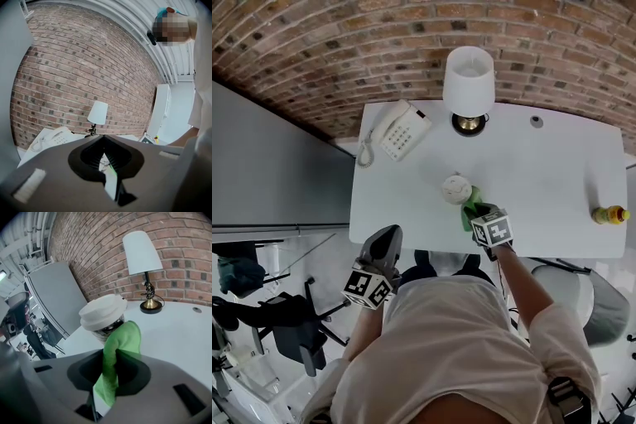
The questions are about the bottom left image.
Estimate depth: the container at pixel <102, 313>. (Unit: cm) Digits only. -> 8.4
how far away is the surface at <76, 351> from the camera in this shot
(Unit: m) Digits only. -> 0.299
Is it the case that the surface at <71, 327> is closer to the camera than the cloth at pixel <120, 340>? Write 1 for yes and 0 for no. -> 0
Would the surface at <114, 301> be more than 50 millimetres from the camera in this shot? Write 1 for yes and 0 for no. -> 1
